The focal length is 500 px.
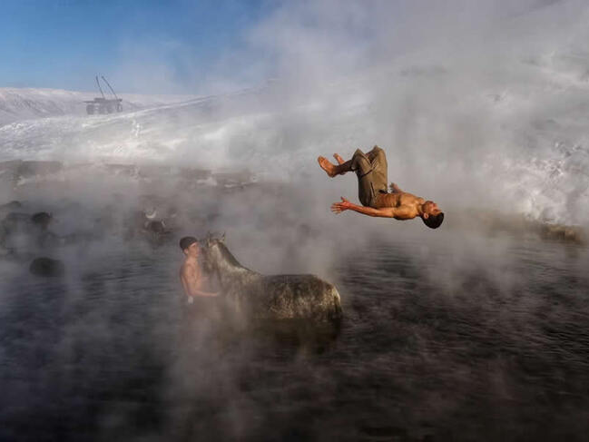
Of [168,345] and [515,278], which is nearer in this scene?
[168,345]

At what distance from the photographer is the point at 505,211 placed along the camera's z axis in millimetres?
35329

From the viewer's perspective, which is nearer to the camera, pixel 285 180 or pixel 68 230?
pixel 68 230

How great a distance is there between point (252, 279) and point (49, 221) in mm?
23028

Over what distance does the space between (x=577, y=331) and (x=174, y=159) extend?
55.9 metres

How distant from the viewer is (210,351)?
1240cm

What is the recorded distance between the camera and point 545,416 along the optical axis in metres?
9.46

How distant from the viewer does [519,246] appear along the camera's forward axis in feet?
88.6

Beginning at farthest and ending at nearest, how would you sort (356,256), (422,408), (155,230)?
(155,230), (356,256), (422,408)

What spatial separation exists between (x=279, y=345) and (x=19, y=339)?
22.1ft

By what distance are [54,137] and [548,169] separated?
71.0m

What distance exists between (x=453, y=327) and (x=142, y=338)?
8.58m

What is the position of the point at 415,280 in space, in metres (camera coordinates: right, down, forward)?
(4.72, 2.34, 19.44)

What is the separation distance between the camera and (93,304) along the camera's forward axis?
53.0 ft

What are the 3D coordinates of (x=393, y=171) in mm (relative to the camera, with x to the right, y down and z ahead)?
(9665, -4875, 48622)

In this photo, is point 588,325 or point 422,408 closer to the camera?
point 422,408

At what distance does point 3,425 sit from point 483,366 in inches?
395

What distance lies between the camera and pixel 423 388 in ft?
34.3

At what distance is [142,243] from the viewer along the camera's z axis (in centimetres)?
2733

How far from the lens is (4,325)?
46.0ft

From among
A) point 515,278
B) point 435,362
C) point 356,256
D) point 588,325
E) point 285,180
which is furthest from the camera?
point 285,180

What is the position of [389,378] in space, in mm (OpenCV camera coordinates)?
(2090, 3462, 10918)

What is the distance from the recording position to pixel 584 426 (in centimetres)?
905
